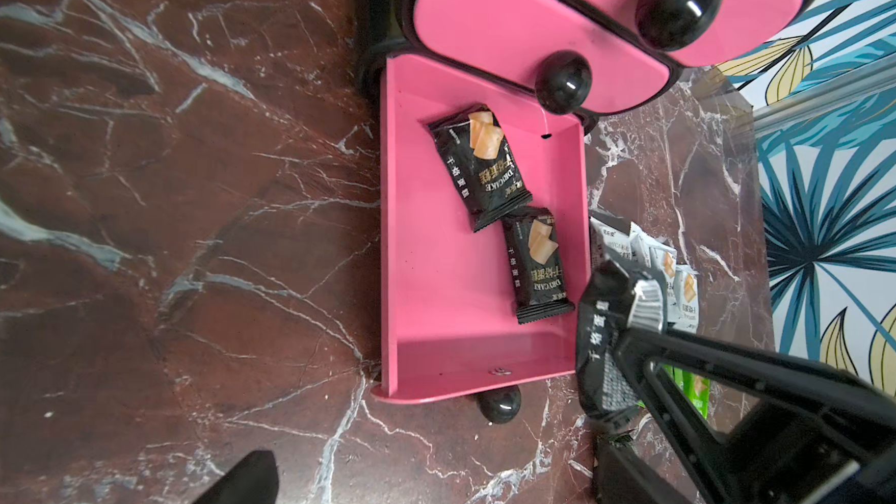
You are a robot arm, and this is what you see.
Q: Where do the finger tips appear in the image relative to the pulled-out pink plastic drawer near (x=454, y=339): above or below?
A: In the image, the finger tips are below the pulled-out pink plastic drawer near (x=454, y=339).
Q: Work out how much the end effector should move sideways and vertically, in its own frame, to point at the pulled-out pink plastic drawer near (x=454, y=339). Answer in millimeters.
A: The sideways and vertical offset from the gripper's axis to the pulled-out pink plastic drawer near (x=454, y=339) is 12 mm to the right and 60 mm down.
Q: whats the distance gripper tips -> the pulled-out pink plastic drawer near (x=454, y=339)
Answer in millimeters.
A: From the fingertips, the distance to the pulled-out pink plastic drawer near (x=454, y=339) comes to 143 mm.
